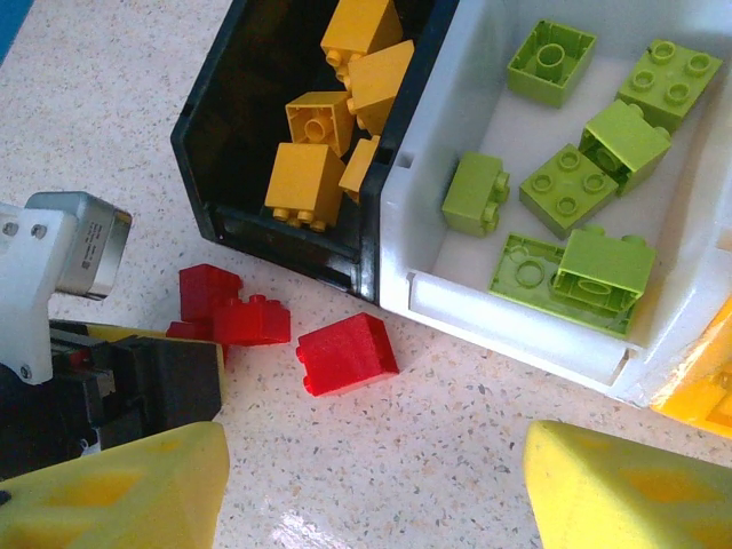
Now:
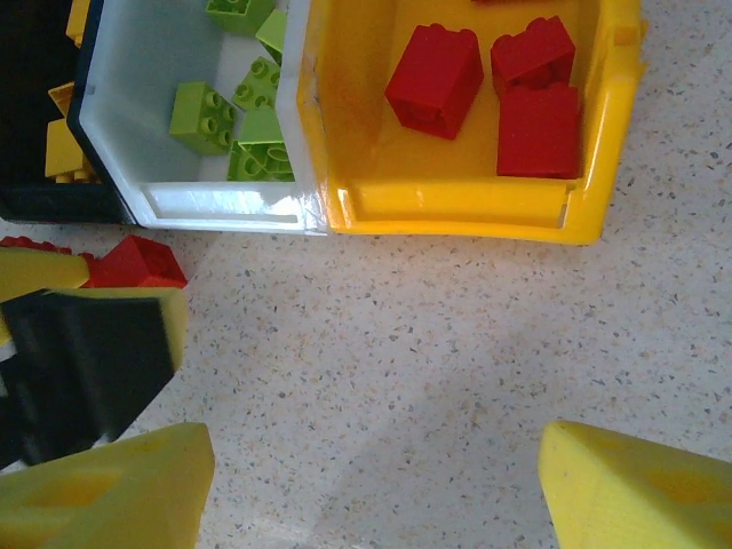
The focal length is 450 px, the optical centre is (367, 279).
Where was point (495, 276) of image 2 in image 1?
out of view
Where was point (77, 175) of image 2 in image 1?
[301, 214]
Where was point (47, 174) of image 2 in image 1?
[267, 203]
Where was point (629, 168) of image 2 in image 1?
out of view
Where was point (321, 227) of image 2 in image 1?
[644, 404]
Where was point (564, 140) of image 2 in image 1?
out of view
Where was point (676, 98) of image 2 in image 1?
out of view
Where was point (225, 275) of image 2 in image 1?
[452, 380]
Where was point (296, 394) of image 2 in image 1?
out of view
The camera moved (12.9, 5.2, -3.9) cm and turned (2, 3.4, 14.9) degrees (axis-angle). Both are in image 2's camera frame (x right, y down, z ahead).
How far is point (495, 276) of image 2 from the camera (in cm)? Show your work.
Same point in image 1: out of view, so can't triangulate
Depth ≈ 22.1 cm
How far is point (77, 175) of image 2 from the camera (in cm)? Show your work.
Same point in image 1: (301, 214)
Lens distortion: small
Corrected for the turn = (301, 214) rotated by (-2, -3.4, -14.9) degrees = (261, 252)
Shift in x = 261 - 77 = 184 px
Pixels from centre = 261 - 367 = -106 px
Depth = (focal length × move right - pixels from centre × move ahead) / shift = (450 × 12.9 - (-106) × (-3.9)) / 184 = (5805 - 413.4) / 184 = 5391.6 / 184 = 29.3 cm
